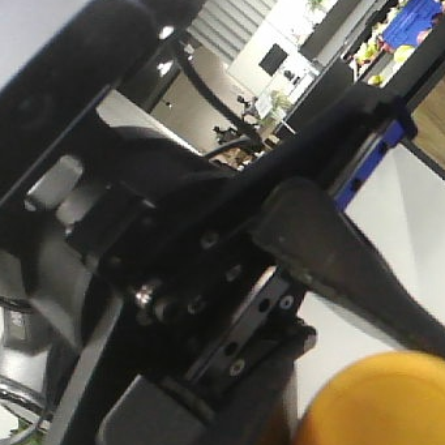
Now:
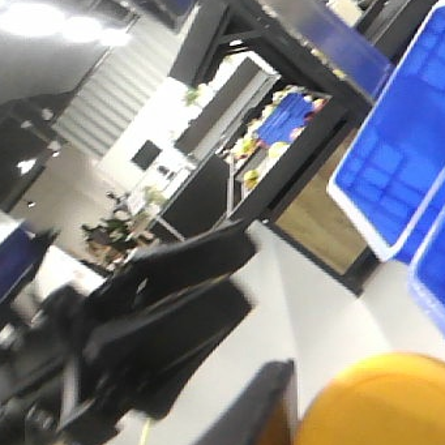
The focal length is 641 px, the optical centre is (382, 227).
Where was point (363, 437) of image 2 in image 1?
moved
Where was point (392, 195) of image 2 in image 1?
out of view
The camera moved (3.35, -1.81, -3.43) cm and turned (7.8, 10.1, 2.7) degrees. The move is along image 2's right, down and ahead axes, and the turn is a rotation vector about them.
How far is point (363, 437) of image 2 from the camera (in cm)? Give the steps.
In image 1: it moved, so can't triangulate
Depth ≈ 9.6 cm
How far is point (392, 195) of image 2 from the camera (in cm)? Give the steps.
In image 1: out of view, so can't triangulate
Depth ≈ 100.6 cm
